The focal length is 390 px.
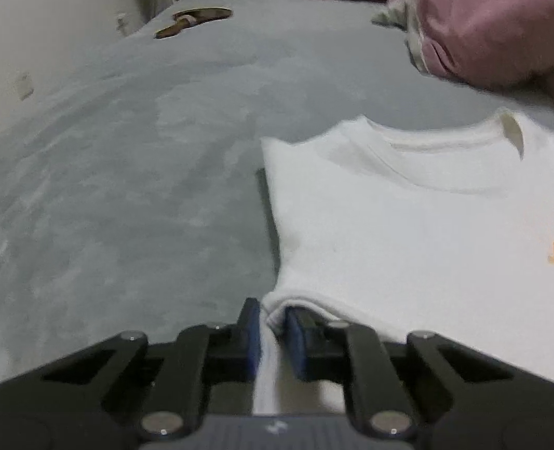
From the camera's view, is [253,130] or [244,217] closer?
[244,217]

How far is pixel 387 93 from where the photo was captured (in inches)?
14.79

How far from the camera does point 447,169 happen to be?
0.254m

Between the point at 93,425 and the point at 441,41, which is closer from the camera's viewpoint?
the point at 93,425

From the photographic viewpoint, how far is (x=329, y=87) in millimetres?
385

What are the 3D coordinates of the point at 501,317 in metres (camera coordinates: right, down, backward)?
(0.104, 0.044, -0.154)

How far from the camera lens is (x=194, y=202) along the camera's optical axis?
0.794 ft

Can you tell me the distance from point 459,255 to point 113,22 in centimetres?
207.4

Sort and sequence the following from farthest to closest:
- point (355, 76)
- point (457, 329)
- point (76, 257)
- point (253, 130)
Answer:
point (355, 76) > point (253, 130) > point (76, 257) > point (457, 329)

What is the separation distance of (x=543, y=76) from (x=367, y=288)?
0.422 metres

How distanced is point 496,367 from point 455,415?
0.026 meters

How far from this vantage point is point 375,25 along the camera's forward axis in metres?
0.625

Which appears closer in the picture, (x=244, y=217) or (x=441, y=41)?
(x=244, y=217)

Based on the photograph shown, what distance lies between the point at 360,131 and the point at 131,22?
213.6cm

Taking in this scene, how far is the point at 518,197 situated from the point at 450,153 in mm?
65

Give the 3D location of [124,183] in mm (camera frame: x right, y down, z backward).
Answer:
(-107, -28, -255)

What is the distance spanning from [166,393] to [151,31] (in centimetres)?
73.4

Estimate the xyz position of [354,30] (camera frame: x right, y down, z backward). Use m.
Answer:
(0.134, -0.331, -0.593)

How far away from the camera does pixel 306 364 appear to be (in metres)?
0.095

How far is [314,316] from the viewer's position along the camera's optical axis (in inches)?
4.92

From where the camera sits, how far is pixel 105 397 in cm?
6.5

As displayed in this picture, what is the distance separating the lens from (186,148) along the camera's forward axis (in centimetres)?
29.1

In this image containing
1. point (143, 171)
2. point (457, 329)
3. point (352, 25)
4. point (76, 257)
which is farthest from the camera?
point (352, 25)
